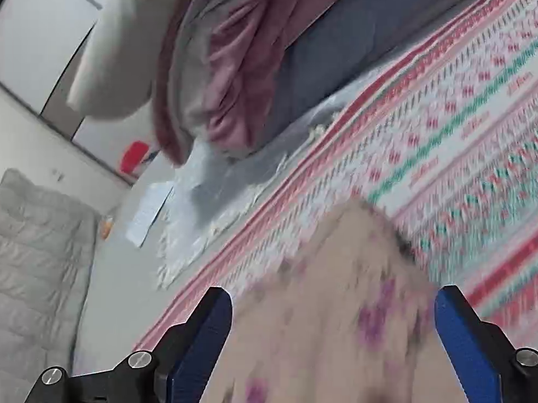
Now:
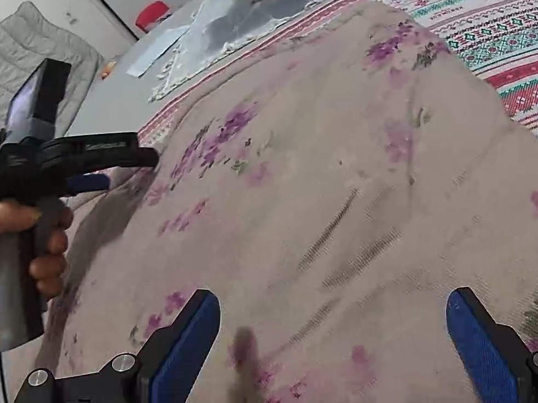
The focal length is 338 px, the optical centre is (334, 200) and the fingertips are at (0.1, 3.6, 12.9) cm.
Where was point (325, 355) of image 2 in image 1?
out of view
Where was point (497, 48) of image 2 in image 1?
[489, 230]
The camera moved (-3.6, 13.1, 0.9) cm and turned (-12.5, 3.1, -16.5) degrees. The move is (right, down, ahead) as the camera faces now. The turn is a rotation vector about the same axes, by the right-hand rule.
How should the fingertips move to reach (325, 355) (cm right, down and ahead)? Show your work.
Match in image 1: out of view, so can't triangulate
Depth by eye ≈ 11.9 cm
Right of the camera ≈ -0.3 cm
Down from the camera ≈ 5.9 cm
From the fingertips = (right, down, depth) − fingertips = (-0.3, 5.9, 11.9) − (0.1, 3.6, 12.9) = (-0.4, 2.3, -1.0) cm
If I closed now, would that point be between the fingertips? no
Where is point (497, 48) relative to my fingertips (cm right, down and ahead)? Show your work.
Match in image 1: (489, 230)
Lens distortion: too large to triangulate
Depth by eye ≈ 25.2 cm
Right of the camera ≈ 14.4 cm
Down from the camera ≈ -13.5 cm
From the fingertips = (right, down, depth) − fingertips = (14.4, -13.5, 25.2) − (0.1, 3.6, 12.9) = (14.3, -17.1, 12.3) cm
If I closed now, would that point be between the fingertips? no
